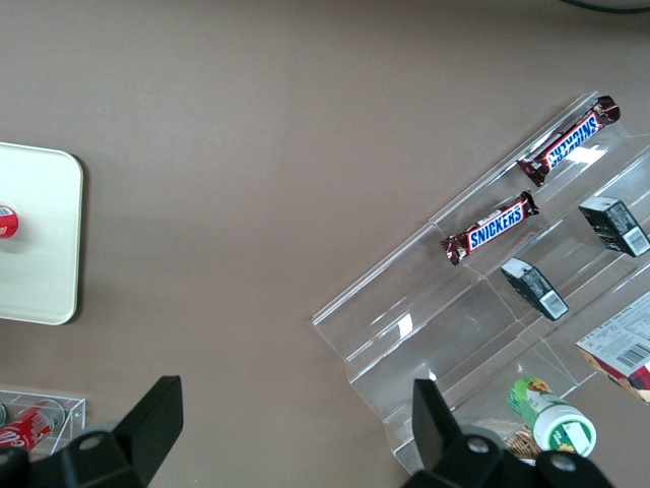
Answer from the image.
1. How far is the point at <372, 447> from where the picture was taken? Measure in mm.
About 649 millimeters.
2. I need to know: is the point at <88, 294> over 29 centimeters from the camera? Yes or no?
Yes
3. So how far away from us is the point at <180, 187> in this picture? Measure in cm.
Around 59.9 centimeters.
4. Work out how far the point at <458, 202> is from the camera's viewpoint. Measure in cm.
59.1 centimeters or so.
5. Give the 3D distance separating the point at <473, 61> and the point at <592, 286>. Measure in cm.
Roughly 36.9 centimeters.
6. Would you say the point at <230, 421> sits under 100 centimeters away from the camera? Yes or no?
Yes
